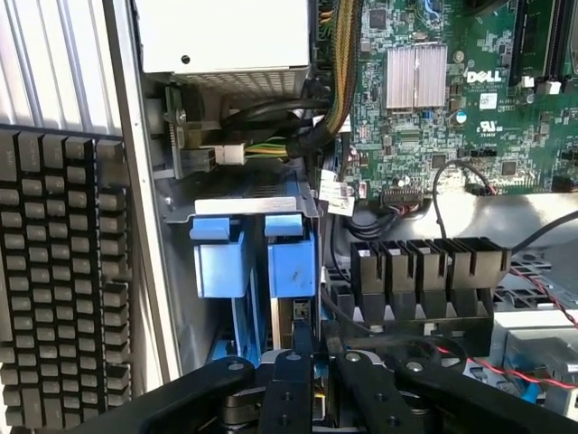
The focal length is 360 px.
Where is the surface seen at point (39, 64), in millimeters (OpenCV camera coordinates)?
(-206, -129, 290)

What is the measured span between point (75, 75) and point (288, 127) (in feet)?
0.604

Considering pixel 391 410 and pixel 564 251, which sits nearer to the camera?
pixel 391 410

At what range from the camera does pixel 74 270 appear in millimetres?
299

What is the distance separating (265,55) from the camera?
13.2 centimetres

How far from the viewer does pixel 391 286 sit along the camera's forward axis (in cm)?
23.5

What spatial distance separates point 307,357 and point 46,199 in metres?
0.278

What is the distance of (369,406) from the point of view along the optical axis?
78 mm

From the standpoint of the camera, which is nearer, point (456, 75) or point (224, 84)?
point (224, 84)

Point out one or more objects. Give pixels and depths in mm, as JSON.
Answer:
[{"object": "blue drive carriers", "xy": [291, 268], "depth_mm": 163}, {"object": "ribbed silver heat sink", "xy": [416, 77], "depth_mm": 263}, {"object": "green circuit board", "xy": [452, 99], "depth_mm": 274}, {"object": "white tag", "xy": [336, 194], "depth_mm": 231}]

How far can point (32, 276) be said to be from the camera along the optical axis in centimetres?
30.3

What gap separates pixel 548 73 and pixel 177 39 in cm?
26.2

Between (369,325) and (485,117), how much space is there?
7.38 inches

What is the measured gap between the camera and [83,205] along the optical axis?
284 mm

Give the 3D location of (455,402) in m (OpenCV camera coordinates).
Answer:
(0.041, 0.044, 0.086)

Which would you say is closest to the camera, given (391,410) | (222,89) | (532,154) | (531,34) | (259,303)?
(391,410)

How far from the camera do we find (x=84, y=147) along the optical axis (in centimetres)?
27.4

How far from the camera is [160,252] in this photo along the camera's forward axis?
15.0 centimetres
